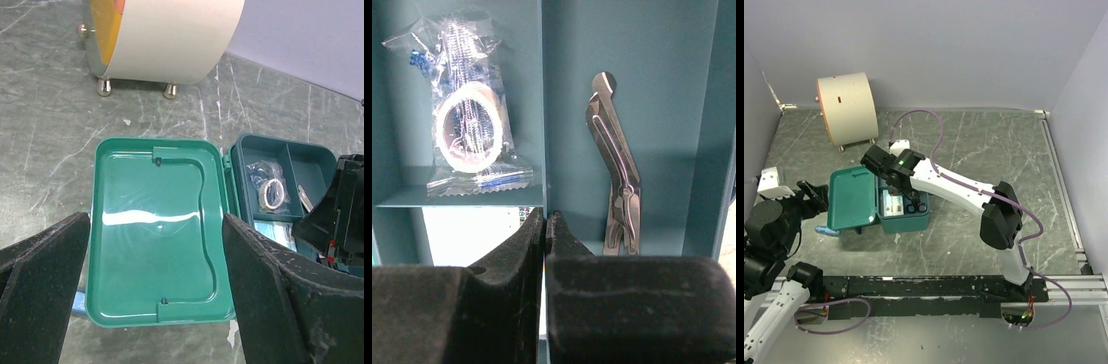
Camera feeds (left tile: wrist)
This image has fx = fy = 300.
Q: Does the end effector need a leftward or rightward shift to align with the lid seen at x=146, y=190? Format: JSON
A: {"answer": "left"}
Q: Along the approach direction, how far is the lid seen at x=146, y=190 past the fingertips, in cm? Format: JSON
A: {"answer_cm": 14.7}
